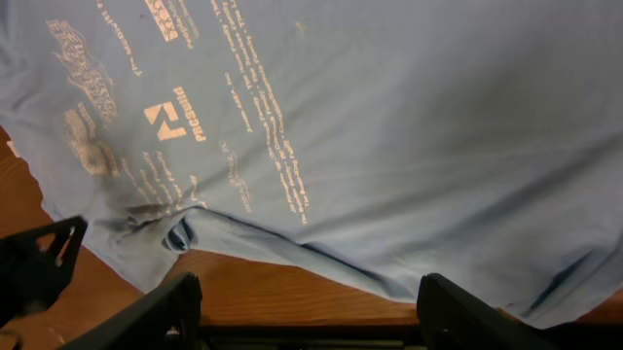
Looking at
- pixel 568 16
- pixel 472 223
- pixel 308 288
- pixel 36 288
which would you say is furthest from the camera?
pixel 308 288

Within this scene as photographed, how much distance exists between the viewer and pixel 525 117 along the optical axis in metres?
0.20

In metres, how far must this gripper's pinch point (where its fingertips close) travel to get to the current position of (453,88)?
0.18

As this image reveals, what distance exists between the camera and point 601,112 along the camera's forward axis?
0.19m

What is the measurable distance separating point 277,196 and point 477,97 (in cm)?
19.4

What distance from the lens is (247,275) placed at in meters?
0.40

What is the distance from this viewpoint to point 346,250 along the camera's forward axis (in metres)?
0.31

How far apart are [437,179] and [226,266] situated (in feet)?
0.93

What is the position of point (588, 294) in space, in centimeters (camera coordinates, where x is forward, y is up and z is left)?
(23.6, -9.1, -21.1)

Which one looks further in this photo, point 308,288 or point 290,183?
point 308,288

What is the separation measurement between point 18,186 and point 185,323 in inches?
25.20

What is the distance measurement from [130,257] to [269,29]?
425 mm

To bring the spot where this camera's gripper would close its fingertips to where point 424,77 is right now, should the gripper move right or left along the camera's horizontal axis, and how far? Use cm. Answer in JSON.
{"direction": "right", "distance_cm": 8.0}

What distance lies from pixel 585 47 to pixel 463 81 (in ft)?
0.21

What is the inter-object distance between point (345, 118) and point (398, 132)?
43 mm

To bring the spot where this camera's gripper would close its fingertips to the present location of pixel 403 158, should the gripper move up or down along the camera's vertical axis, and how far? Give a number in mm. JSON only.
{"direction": "up", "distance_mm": 47}

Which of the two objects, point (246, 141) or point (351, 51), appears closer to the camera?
point (351, 51)

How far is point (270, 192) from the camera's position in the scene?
0.32m

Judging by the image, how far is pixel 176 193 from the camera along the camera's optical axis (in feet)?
1.23

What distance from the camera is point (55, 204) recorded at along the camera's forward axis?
0.51 metres

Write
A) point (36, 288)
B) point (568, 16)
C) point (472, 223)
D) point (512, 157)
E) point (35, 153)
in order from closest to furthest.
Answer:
point (568, 16)
point (512, 157)
point (472, 223)
point (36, 288)
point (35, 153)

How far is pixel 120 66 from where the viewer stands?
0.32 meters

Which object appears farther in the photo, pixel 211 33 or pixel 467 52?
pixel 211 33

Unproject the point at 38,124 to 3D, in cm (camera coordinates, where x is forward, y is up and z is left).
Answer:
(42.4, 6.6, 36.6)

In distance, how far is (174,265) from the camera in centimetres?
45.2

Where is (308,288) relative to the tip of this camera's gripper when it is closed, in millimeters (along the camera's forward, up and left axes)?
(266, -96, 1)

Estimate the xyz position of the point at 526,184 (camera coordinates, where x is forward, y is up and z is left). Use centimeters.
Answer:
(22.2, -0.7, -15.4)
